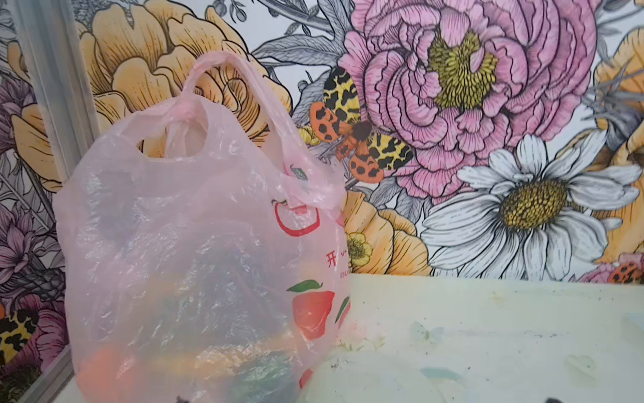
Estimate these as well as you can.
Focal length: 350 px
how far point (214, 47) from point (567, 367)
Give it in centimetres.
57.4 centimetres.
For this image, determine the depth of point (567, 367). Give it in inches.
15.0 inches.
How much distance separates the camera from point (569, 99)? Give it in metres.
0.449 metres.
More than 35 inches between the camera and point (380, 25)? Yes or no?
No.
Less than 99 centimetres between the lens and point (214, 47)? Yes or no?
Yes.
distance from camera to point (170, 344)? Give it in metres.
0.334 metres.
